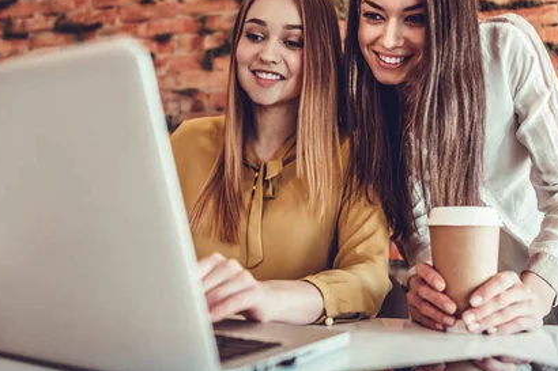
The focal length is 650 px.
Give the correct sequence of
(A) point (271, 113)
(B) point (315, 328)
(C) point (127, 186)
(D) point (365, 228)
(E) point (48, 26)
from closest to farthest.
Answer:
(C) point (127, 186) → (B) point (315, 328) → (D) point (365, 228) → (A) point (271, 113) → (E) point (48, 26)

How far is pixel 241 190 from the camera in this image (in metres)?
1.41

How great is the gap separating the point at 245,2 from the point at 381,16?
35 centimetres

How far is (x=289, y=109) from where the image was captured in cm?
151

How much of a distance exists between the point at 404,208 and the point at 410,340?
0.51 meters

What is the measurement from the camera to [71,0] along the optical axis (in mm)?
2733

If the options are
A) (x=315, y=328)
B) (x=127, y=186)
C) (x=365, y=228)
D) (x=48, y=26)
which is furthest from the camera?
(x=48, y=26)

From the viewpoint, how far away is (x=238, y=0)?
8.12 ft

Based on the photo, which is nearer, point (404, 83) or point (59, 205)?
point (59, 205)

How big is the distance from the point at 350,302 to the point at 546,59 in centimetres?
66

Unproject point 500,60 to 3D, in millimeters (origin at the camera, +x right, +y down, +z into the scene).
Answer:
(444, -252, 1303)

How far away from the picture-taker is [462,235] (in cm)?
80

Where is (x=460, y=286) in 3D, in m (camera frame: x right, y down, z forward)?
(0.23, 0.13, 0.84)

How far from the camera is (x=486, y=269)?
83 centimetres

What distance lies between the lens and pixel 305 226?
1319 millimetres

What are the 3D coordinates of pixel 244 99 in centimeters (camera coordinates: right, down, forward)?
(-8, -20, 154)

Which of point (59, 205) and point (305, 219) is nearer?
point (59, 205)

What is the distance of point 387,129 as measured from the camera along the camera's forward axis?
4.44 feet

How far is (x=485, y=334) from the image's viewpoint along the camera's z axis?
0.85m

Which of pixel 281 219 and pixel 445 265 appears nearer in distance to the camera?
pixel 445 265

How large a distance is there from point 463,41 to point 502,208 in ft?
1.24

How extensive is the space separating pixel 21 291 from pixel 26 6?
257cm

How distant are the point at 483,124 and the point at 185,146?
2.31 ft
